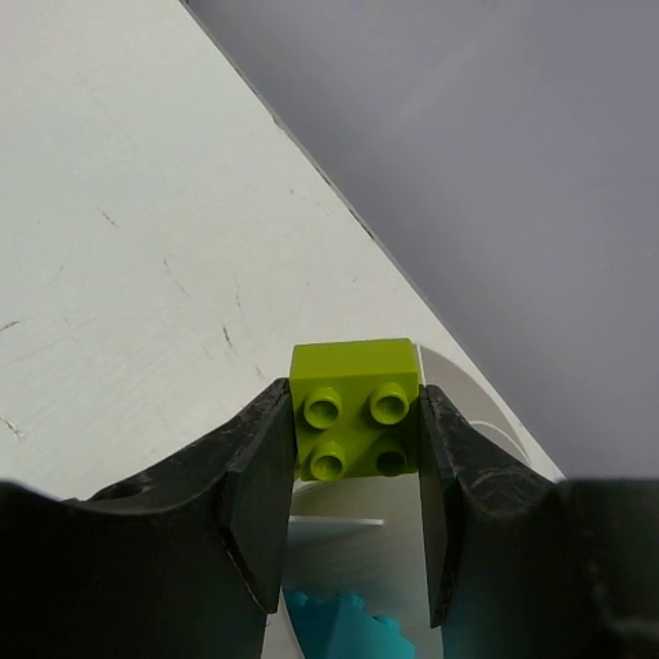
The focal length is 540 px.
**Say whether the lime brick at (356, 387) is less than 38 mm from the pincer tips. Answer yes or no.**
yes

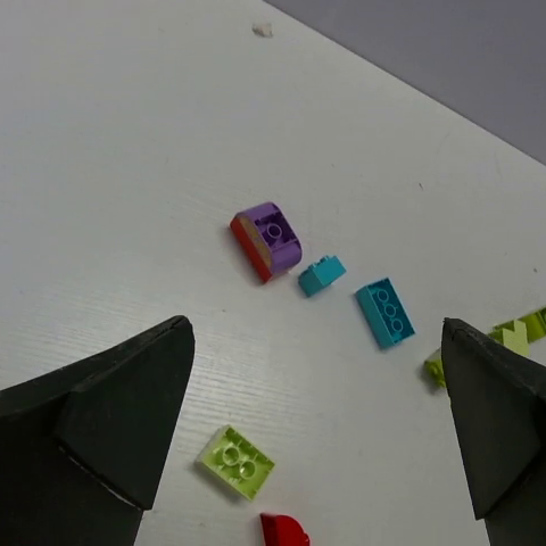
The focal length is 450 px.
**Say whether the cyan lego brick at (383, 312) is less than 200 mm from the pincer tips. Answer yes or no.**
no

